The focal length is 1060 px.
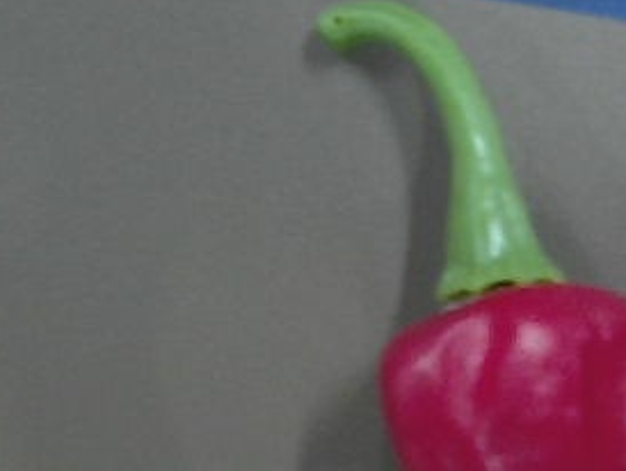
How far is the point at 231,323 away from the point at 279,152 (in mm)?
27

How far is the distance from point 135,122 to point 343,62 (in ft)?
0.109

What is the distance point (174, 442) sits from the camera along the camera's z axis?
0.168m

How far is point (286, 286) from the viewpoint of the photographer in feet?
0.541

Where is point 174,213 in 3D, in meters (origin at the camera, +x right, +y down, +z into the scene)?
(-0.021, -0.003, 0.167)

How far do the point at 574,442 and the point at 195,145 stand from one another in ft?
0.242

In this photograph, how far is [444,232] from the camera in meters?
0.161

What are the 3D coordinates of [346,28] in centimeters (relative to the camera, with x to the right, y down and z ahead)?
(0.5, -3.1, 16.1)

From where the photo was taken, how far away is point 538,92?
0.521 ft

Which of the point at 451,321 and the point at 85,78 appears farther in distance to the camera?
the point at 85,78

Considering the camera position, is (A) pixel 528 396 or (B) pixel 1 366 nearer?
(A) pixel 528 396

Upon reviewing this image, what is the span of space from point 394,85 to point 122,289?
5.2cm

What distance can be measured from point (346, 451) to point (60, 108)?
0.068 m

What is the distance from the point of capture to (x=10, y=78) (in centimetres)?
16.9

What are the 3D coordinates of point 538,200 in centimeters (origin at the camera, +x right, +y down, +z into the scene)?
(3.4, -0.5, 15.9)

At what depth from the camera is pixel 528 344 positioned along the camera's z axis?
0.132 meters

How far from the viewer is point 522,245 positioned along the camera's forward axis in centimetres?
14.7

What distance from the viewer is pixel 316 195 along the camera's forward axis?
16.4cm

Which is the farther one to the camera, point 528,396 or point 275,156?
point 275,156

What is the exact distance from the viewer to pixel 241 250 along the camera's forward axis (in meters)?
0.166
